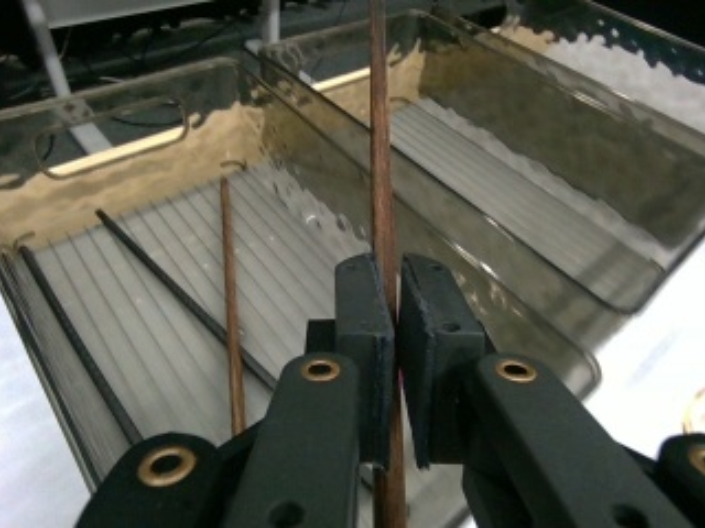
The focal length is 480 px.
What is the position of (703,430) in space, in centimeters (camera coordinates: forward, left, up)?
(24.6, -18.1, -8.6)

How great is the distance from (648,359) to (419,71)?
0.284 m

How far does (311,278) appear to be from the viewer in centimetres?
27.7

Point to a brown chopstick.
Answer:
[382, 166]

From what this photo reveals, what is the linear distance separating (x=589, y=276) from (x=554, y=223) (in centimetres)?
4.8

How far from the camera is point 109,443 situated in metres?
0.203

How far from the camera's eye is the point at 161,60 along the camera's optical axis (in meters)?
1.664

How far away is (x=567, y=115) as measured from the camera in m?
0.330

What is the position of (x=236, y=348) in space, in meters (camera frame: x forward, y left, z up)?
(0.239, 0.058, -0.042)

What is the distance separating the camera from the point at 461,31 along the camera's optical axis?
1.180 feet

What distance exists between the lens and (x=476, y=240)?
22.7 centimetres

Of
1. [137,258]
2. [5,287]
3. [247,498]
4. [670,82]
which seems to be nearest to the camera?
[247,498]

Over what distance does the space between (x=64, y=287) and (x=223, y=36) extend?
1845mm

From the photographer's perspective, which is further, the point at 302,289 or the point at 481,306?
the point at 302,289

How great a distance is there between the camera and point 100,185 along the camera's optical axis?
28.3 cm

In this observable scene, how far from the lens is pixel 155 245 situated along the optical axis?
0.279m

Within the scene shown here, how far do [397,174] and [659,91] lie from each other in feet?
1.068

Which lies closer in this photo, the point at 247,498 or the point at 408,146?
the point at 247,498
